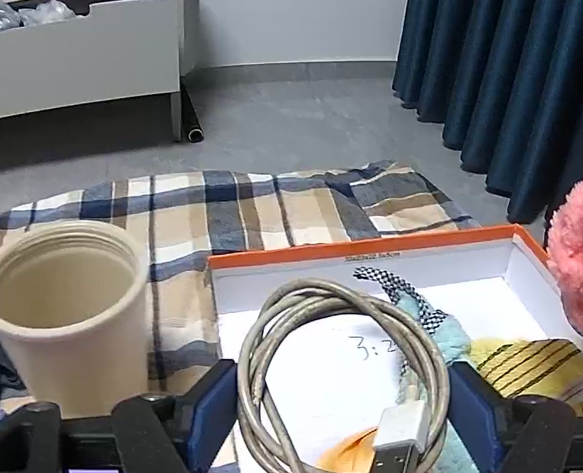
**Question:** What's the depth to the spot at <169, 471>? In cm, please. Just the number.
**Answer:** 7.5

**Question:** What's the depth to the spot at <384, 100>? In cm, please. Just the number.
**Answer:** 137.8

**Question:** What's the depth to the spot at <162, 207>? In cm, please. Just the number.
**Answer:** 37.8

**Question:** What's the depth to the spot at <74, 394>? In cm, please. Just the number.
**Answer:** 19.9

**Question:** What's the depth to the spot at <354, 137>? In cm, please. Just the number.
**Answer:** 121.2

